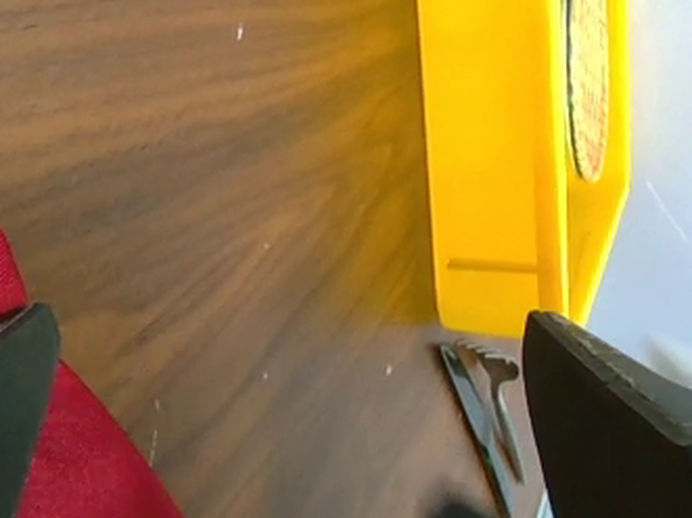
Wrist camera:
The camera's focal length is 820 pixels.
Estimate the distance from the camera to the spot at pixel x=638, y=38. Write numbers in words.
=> twenty-six inches
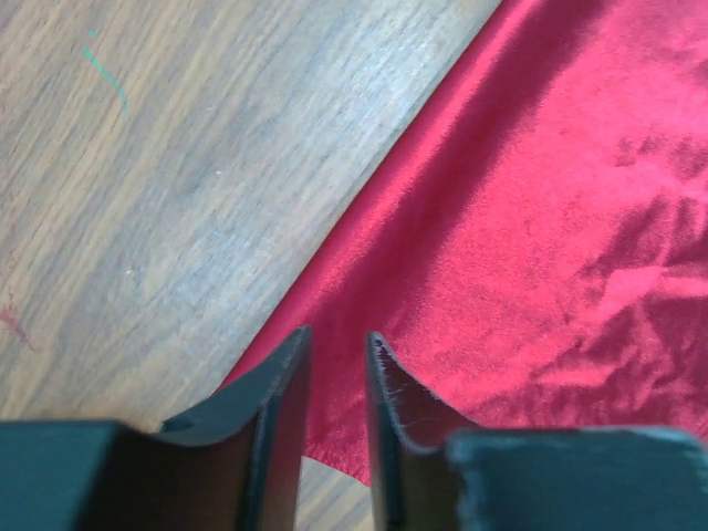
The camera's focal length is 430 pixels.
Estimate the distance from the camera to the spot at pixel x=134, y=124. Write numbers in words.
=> eight inches
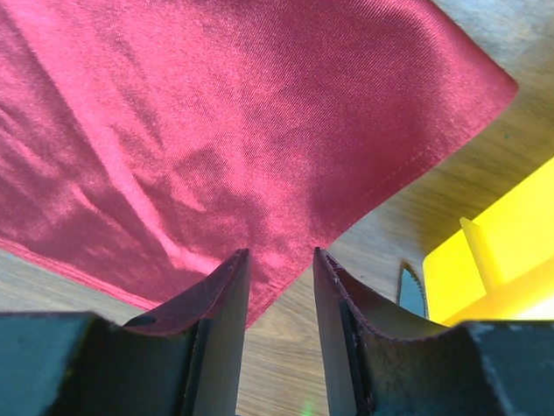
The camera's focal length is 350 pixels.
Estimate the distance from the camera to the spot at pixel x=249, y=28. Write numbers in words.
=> five inches
